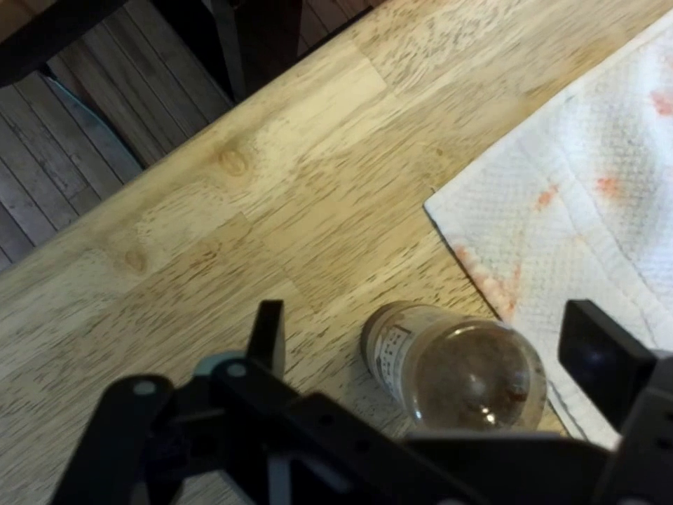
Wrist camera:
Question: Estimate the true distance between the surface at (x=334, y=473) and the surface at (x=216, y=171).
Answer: 201 millimetres

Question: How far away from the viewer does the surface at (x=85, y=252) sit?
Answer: 251 millimetres

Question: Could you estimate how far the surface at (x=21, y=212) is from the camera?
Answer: 1100 millimetres

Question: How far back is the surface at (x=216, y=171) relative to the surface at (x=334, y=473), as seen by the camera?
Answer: 176 millimetres

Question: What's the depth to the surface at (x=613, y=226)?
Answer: 269 millimetres

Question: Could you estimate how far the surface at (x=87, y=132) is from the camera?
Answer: 1111 millimetres

